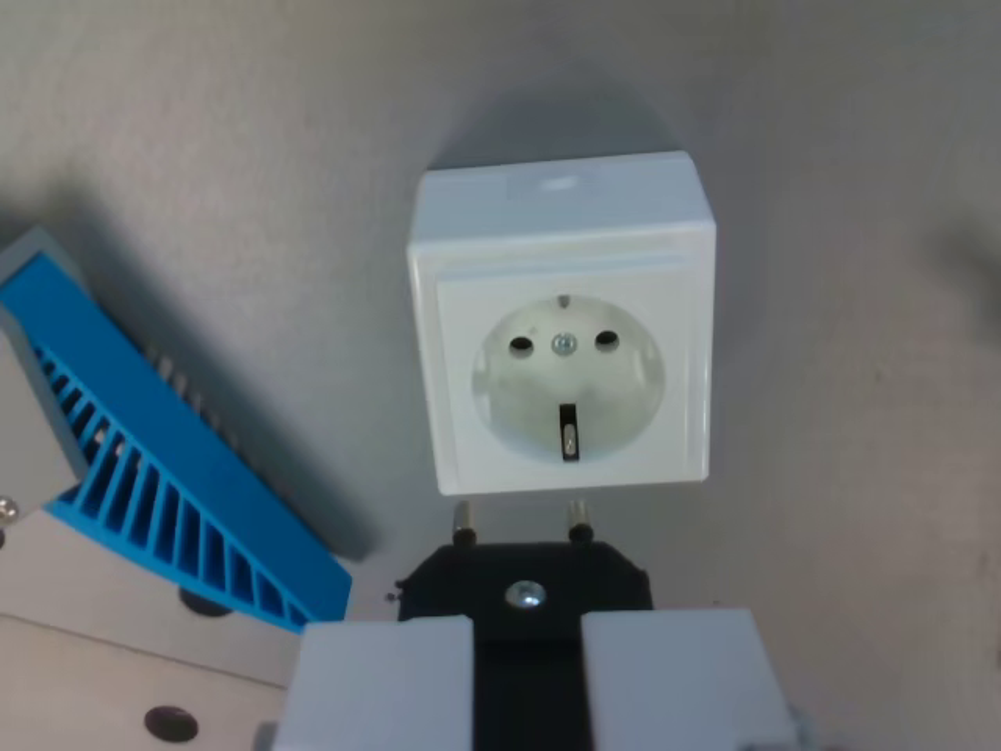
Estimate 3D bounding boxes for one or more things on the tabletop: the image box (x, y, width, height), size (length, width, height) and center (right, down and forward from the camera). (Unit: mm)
white power socket: [408, 152, 308, 342]; [61, 60, 51]; [15, -14, 217] mm

